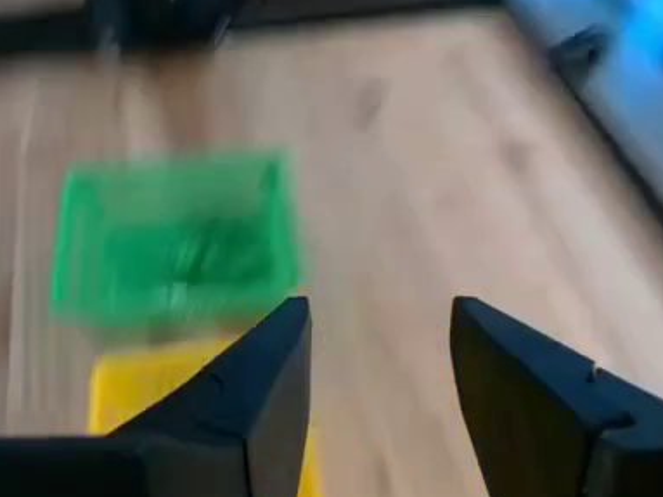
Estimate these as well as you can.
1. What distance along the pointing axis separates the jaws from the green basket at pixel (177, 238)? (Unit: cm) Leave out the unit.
29
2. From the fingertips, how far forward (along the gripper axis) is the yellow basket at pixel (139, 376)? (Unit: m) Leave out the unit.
0.17
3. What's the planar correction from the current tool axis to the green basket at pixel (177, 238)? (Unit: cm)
13 left, 10 down
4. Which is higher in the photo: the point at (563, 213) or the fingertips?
the point at (563, 213)
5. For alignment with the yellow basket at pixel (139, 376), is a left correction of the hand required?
yes
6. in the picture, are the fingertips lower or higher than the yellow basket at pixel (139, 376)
higher
